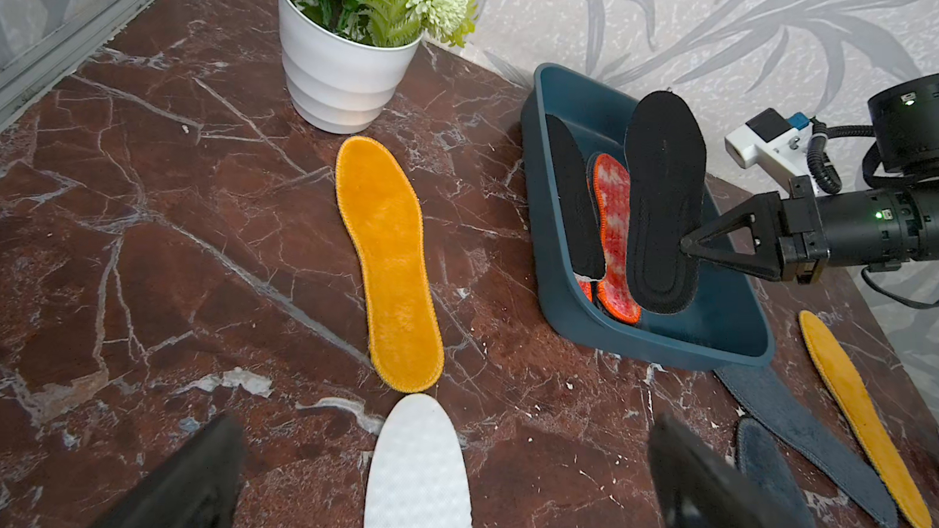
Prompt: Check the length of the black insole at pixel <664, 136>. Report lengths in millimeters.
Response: Approx. 211 millimeters

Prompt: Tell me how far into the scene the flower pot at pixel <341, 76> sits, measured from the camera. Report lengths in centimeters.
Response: Approx. 34.1 centimeters

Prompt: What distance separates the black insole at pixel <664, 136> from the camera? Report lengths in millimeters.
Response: Approx. 414 millimeters

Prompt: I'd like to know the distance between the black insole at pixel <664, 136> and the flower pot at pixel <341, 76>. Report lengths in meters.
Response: Approx. 0.323 meters

